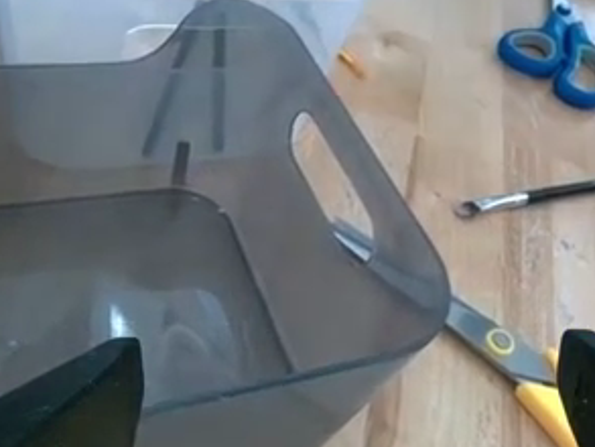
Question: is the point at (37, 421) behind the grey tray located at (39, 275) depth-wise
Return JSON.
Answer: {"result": false}

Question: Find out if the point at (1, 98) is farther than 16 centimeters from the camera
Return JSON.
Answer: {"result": true}

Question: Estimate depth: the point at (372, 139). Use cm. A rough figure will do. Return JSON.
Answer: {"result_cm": 33}

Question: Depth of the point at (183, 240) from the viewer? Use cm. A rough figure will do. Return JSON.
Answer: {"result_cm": 26}

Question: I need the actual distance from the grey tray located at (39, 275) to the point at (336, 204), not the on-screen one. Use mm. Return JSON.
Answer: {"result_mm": 127}

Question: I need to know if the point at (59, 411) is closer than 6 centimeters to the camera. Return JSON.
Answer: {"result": false}

